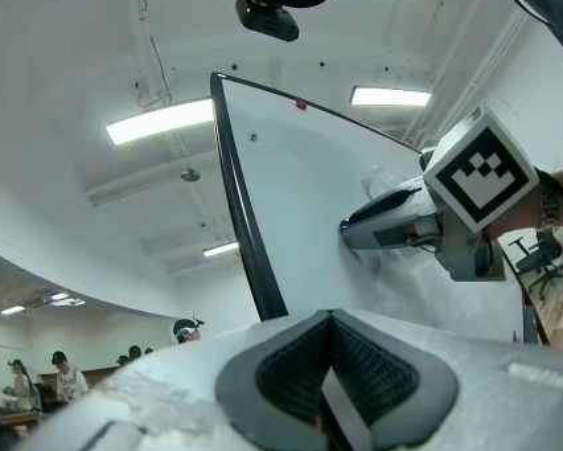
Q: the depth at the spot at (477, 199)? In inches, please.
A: The spot at (477, 199) sits about 3.9 inches away.
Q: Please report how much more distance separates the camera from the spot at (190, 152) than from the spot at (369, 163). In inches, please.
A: Just about 94.4 inches.
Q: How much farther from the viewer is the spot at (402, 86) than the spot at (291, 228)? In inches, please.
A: About 88.5 inches.
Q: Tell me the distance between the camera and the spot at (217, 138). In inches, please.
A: I'd estimate 10.1 inches.
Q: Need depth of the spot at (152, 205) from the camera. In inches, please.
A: Roughly 135.8 inches from the viewpoint.
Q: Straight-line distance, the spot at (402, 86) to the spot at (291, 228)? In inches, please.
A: Approximately 148.3 inches.
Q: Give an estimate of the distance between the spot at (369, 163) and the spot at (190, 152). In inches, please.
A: Estimated: 118.2 inches.
